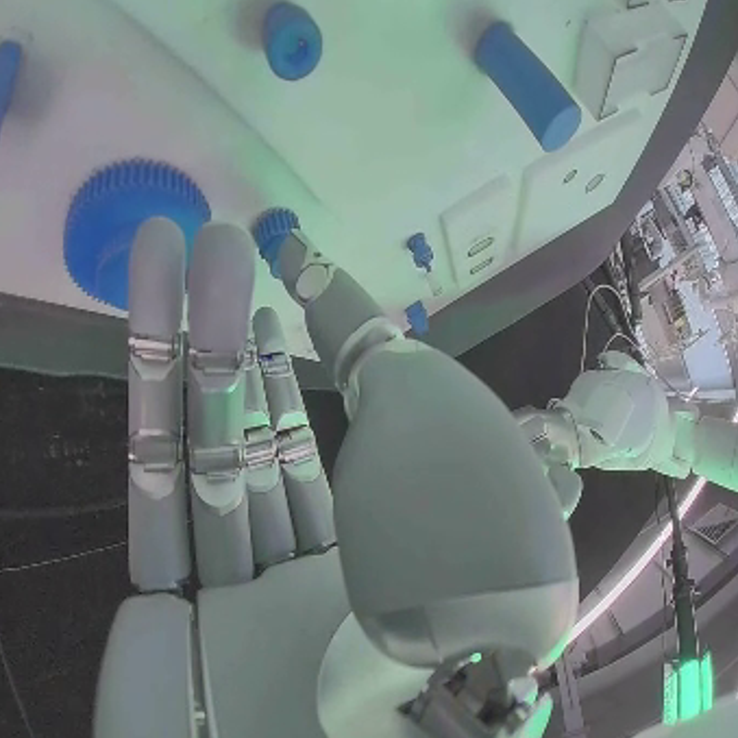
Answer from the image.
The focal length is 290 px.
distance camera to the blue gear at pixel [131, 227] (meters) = 0.076
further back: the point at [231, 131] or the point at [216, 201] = point at [216, 201]
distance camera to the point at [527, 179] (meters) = 0.169
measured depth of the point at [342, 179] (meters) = 0.113
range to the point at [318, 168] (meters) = 0.101
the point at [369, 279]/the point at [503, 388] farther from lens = point at [503, 388]
